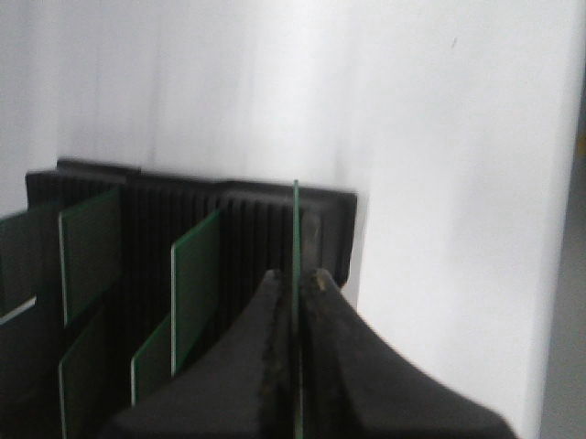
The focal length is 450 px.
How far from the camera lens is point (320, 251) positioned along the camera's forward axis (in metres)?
0.25

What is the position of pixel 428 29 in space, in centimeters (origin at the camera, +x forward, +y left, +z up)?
(24.4, -7.3, 9.2)

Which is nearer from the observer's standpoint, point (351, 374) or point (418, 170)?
point (351, 374)

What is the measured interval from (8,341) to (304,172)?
0.729ft

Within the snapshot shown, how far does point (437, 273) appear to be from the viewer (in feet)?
0.83

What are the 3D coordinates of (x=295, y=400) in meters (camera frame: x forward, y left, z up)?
(0.106, 0.000, -0.047)

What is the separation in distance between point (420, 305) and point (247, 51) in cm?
19.1

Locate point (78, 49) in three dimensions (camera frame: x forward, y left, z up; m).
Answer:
(0.360, 0.170, 0.119)

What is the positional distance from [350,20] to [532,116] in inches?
4.42

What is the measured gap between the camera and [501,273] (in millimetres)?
239

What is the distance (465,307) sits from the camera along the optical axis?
248 mm

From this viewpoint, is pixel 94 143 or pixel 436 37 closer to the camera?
pixel 436 37

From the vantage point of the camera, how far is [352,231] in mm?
270

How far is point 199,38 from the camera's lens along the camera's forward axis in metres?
0.31

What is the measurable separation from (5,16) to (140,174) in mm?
211

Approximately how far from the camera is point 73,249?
0.828 ft

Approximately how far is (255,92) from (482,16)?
13.8cm

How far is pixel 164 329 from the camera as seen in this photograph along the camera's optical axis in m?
0.27

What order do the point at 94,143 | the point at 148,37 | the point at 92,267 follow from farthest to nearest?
the point at 94,143 > the point at 148,37 > the point at 92,267

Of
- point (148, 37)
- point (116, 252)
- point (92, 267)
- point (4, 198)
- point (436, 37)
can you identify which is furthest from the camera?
point (4, 198)

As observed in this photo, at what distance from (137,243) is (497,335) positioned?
0.742 feet

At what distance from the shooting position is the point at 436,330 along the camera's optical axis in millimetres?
256

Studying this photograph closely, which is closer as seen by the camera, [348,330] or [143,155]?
[348,330]
